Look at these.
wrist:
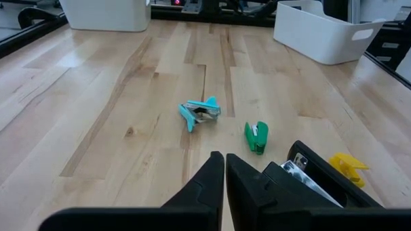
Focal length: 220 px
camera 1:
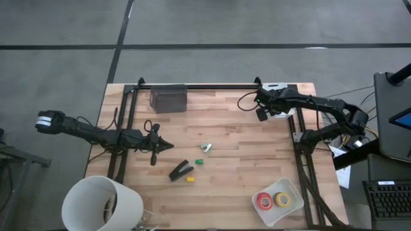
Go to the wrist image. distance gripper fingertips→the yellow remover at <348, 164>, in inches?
About 6.1 inches.
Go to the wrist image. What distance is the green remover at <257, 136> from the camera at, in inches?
About 8.7 inches.
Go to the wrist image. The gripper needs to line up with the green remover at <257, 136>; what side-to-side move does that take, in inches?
Right by 1.7 inches.
